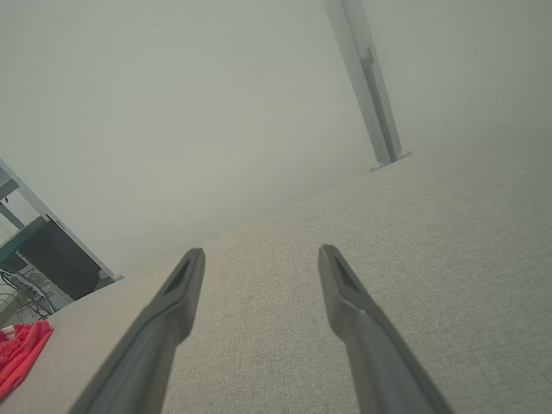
> how far is it the point at (187, 69) to the point at (276, 184)
In inches, please.
~14 inches
> Which of the point at (46, 377) and the point at (547, 353) is at the front, depth-wise?
the point at (547, 353)
> How far from the camera would you say the point at (276, 184) is, in inches?
~32 inches
> How far away from the viewer does the point at (199, 85) sit, in inches?
~28 inches
> Looking at this photo, is the point at (501, 346) farther from the camera than the point at (184, 364)? (Y/N)
N
> Find the distance between the point at (187, 69) and the camera. In inches, please.
~27 inches
